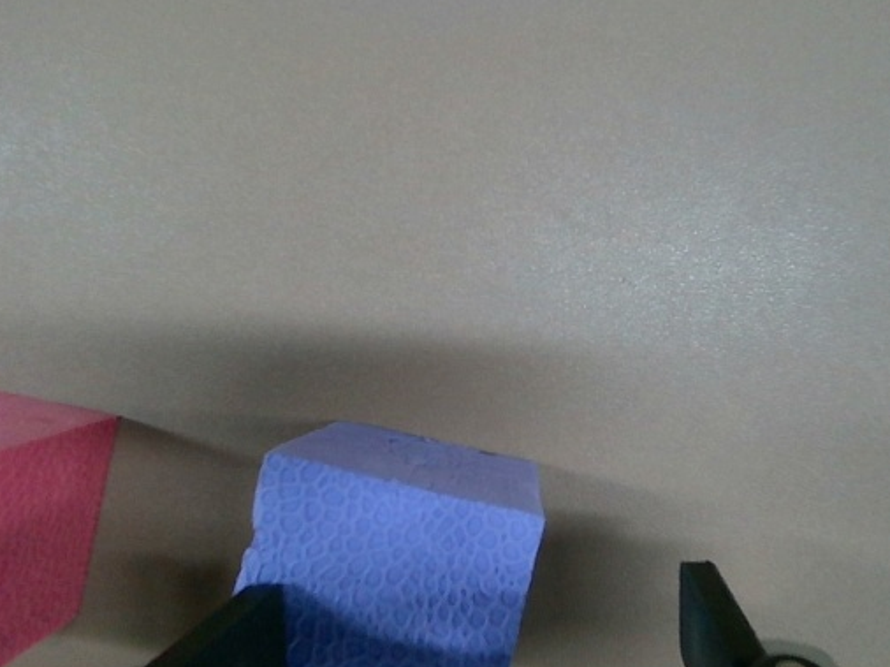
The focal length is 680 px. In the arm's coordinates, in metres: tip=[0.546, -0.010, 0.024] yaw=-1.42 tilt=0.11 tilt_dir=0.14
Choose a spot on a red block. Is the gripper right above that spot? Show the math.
Red block: pixel (36, 456)
Going straight down, the gripper lands at: (481, 574)
Gap right in the image ≈ -0.106 m
Gap up in the image ≈ 0.030 m
Image right, in the arm's axes = (cos(yaw), sin(yaw)) = (cos(-1.42), sin(-1.42)) = (0.150, -0.989)
Image up, in the arm's axes = (-sin(yaw), cos(yaw)) = (0.989, 0.150)
Move = gap right × image right + gap up × image up = -0.106 × (0.150, -0.989) + 0.030 × (0.989, 0.150) = (0.014, 0.109) m
Goal = tip + move = (0.546, -0.010) + (0.014, 0.109) = (0.560, 0.099) m
Length of the move = √(0.014² + 0.109²) = 0.110 m
Lined up (within 0.02 m)? 0.110 ≥ 0.02, so no
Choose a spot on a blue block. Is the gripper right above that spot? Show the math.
Blue block: pixel (400, 539)
Going straight down, the gripper lands at: (481, 574)
Gap right in the image ≈ -0.015 m
Gap up in the image ≈ 0.016 m
Image right, in the arm's axes = (cos(yaw), sin(yaw)) = (cos(-1.42), sin(-1.42)) = (0.150, -0.989)
Image up, in the arm's axes = (-sin(yaw), cos(yaw)) = (0.989, 0.150)
Move = gap right × image right + gap up × image up = -0.015 × (0.150, -0.989) + 0.016 × (0.989, 0.150) = (0.014, 0.017) m
Goal = tip + move = (0.546, -0.010) + (0.014, 0.017) = (0.560, 0.007) m
Length of the move = √(0.014² + 0.017²) = 0.022 m
Lined up (within 0.02 m)? 0.022 ≥ 0.02, so no
